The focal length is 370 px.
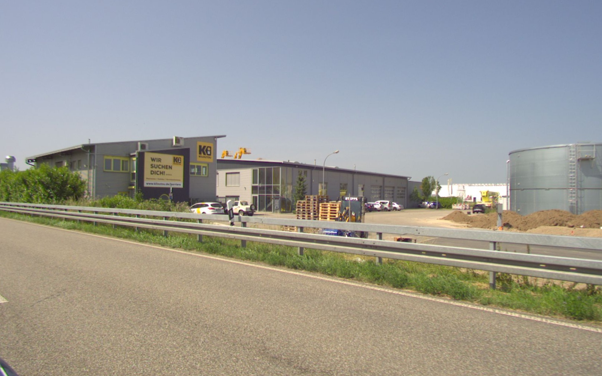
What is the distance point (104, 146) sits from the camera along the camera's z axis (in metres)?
32.2

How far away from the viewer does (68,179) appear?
2406cm

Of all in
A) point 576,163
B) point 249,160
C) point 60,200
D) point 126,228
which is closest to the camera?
point 126,228

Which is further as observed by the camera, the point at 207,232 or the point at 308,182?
the point at 308,182

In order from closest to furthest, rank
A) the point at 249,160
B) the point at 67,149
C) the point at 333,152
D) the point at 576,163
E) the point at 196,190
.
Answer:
the point at 576,163
the point at 67,149
the point at 196,190
the point at 333,152
the point at 249,160

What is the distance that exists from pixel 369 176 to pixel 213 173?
35414 mm

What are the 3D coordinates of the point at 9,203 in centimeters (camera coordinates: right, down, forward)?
(-2069, 110, 2654)

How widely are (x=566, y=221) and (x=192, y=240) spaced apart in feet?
81.7

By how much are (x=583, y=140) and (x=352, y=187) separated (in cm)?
3607

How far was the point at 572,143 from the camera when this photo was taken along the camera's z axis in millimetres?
30951

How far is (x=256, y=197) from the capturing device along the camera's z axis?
5133 cm

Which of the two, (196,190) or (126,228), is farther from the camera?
(196,190)

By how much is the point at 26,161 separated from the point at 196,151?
2084 centimetres

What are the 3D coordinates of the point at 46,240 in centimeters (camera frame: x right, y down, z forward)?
(-816, 163, 1200)

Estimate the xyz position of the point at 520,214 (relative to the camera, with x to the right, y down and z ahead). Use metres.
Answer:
(16.90, 1.99, 28.94)

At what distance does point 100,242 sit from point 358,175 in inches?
2220

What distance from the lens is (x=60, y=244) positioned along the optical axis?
36.9 feet

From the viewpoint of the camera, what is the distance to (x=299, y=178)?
48.0 m

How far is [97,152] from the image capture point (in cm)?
3172

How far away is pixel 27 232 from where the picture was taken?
14.6 meters

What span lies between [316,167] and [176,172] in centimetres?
2311

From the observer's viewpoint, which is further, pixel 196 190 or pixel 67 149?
pixel 196 190

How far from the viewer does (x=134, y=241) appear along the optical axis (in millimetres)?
11735
